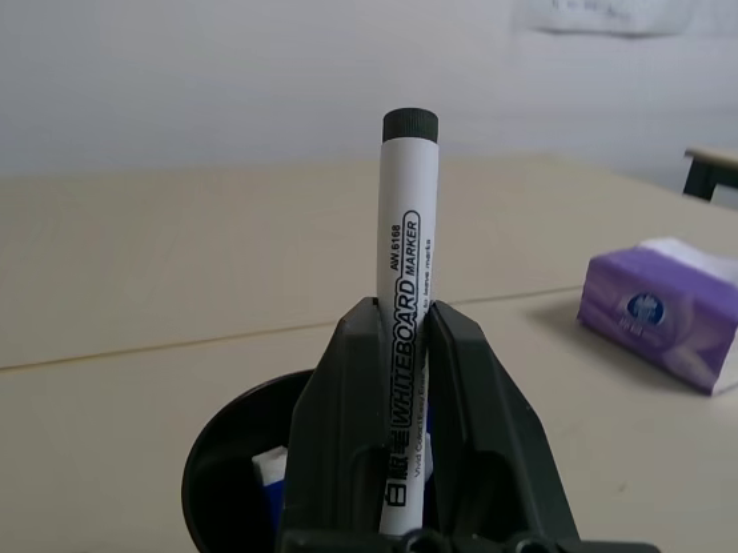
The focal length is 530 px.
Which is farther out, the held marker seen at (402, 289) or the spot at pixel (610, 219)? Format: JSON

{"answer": "spot at pixel (610, 219)"}

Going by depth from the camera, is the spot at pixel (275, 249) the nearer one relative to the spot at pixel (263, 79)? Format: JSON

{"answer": true}

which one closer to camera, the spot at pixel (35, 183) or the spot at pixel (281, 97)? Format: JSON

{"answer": "spot at pixel (35, 183)"}

